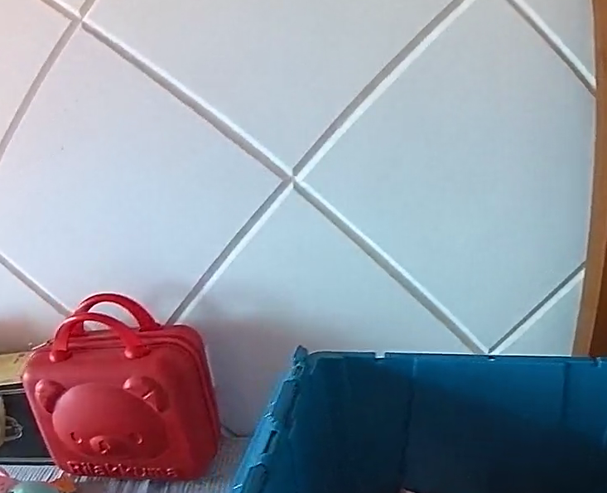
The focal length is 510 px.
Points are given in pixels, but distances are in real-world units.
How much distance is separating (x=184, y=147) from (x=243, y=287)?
0.24 m

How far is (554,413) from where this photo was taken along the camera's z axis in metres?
0.48

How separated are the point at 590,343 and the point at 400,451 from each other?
0.35 m

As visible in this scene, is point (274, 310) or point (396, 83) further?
point (274, 310)

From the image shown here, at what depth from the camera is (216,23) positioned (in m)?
0.69

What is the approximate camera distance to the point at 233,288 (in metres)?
0.80

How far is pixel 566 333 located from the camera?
0.77 meters

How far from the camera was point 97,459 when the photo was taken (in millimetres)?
716

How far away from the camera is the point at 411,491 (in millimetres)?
525

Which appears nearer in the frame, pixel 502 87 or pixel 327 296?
pixel 502 87

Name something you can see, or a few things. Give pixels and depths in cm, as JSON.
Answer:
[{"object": "red case", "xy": [121, 404], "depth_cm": 67.5}]

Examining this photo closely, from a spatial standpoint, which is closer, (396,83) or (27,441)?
(396,83)

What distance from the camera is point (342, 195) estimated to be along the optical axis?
747 millimetres

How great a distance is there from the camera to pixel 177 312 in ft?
2.70

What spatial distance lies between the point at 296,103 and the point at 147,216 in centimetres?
28.7

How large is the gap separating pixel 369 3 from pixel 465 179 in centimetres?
29.1

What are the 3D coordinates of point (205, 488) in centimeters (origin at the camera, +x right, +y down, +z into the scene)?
(-15.8, 37.8, 73.2)

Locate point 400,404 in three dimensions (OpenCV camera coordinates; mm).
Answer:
(104, 166, 517)
